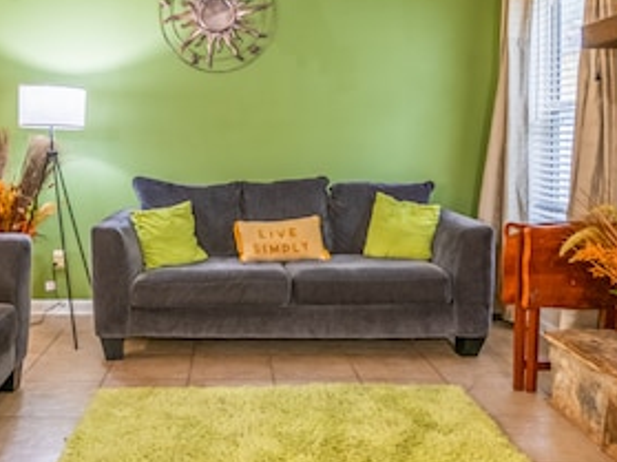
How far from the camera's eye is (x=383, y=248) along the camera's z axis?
3972mm

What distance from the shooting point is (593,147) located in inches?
138

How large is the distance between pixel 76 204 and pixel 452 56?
263 cm

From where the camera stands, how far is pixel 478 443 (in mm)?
2684

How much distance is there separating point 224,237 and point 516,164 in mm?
1866

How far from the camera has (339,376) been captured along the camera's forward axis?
3.38 m

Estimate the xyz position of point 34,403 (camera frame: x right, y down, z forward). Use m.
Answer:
(-1.17, 0.72, 2.92)

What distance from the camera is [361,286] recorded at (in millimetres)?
3587

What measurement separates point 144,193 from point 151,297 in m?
0.80

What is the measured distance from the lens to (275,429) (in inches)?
106

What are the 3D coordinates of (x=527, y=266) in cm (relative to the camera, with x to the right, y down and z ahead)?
(93, 13, 317)

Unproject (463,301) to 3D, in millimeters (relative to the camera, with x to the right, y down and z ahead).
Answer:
(761, 336, 3680)

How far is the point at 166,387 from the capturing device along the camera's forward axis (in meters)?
3.13

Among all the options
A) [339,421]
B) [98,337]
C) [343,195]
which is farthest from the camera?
[343,195]

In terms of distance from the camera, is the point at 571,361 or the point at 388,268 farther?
the point at 388,268

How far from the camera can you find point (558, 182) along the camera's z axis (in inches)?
165

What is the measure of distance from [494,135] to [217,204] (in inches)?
70.0

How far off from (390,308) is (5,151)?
252 cm

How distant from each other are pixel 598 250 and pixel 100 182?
288 centimetres

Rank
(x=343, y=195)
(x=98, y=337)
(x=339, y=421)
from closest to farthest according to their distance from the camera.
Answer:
(x=339, y=421), (x=98, y=337), (x=343, y=195)

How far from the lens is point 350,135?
451 centimetres

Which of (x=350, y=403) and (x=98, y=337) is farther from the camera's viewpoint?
(x=98, y=337)

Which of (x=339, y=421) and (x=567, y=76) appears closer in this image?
(x=339, y=421)
